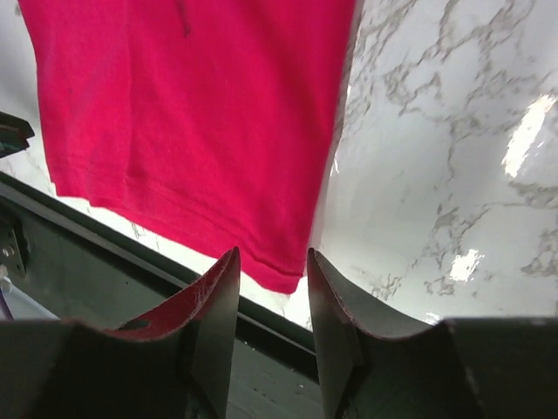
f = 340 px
Operator: How far does pixel column 238, row 237 lie from the point of view of this shot, in centimetres? Round it. Number only.
Robot: 19
Operator: How big is the depth gap between pixel column 390, row 187 and pixel column 213, row 312, in centimetres? Round it. Number only.
Robot: 6
Operator: So which is further, pixel column 113, row 290 or pixel column 401, row 180?
Robot: pixel column 113, row 290
Operator: Find the depth of pixel column 315, row 182. Use centimetres. Round it. Number only.
Robot: 16
Operator: Tell me how far it is between pixel column 401, row 180 and pixel column 548, row 271. Use centimetres. Round it. Number only.
Robot: 6
Operator: How far away does pixel column 548, row 271 sit from the point where this was shot, in centimetres? Round it. Number only.
Robot: 13
Operator: Distance from pixel column 213, row 312 to pixel column 238, row 237, in centimetres? Round it. Number only.
Robot: 10
